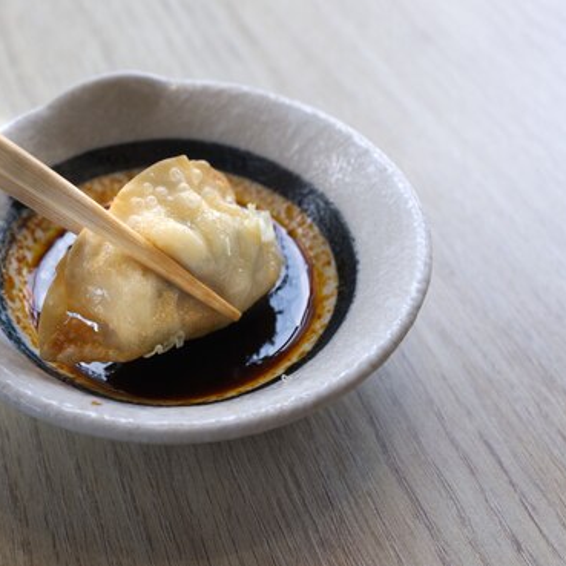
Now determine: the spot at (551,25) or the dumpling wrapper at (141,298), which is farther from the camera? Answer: spot at (551,25)
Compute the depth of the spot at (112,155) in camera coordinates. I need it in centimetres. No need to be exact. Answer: 31
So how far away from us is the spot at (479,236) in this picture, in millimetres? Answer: 312
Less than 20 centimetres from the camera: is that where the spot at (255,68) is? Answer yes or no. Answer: no
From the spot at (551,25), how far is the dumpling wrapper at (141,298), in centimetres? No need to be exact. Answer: 17
